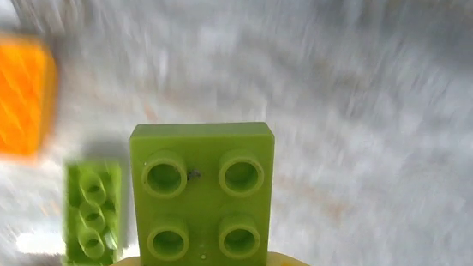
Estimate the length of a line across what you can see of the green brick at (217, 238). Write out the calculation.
Actual size ≈ 3.0 cm
Edges: (139, 238), (267, 238)
Apparent size = 267 - 139 = 128 px
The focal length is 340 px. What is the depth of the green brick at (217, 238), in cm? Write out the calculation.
Distance = focal length · actual size / apparent size = 340 · 3.0 / 128 = 8.0 cm
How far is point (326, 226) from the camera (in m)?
0.210
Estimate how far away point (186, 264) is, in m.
0.079
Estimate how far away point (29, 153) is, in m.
0.187
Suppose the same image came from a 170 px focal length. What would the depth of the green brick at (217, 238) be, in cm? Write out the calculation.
Distance = focal length · actual size / apparent size = 170 · 3.0 / 128 = 4.0 cm
